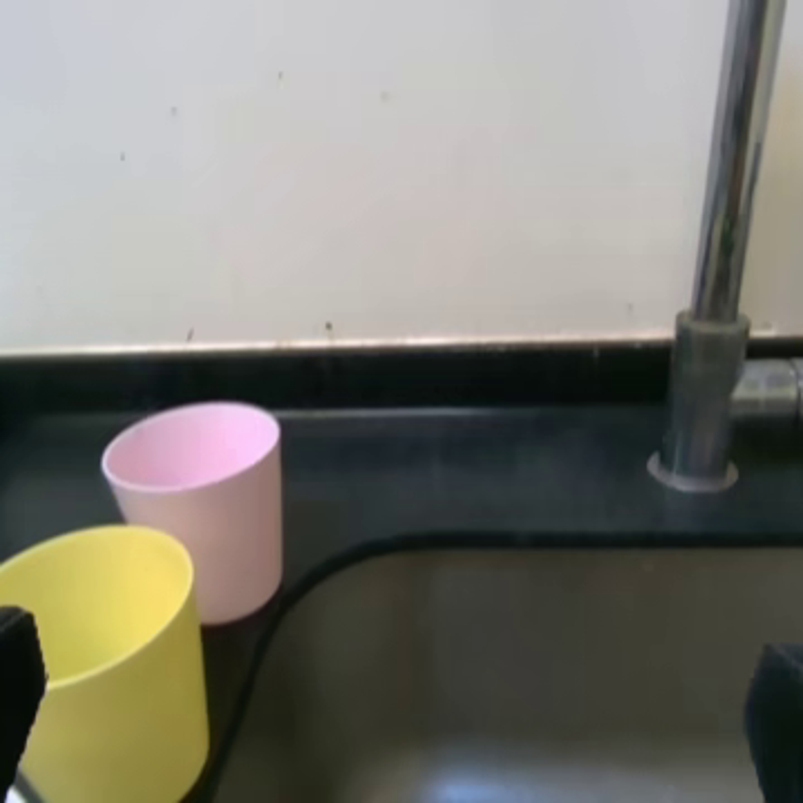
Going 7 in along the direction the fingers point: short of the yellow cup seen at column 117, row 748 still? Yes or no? No.
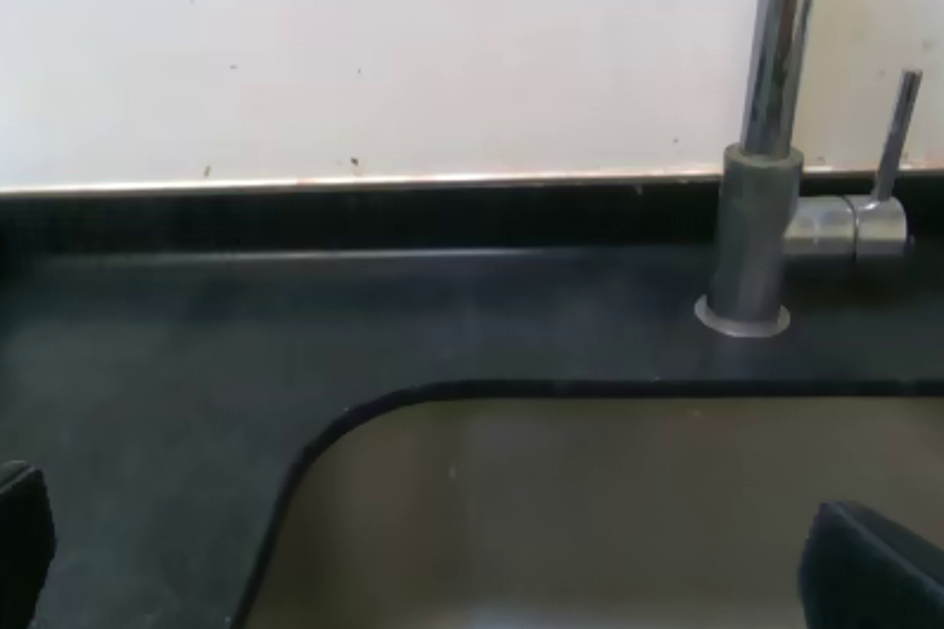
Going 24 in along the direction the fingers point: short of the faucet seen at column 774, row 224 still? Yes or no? No.
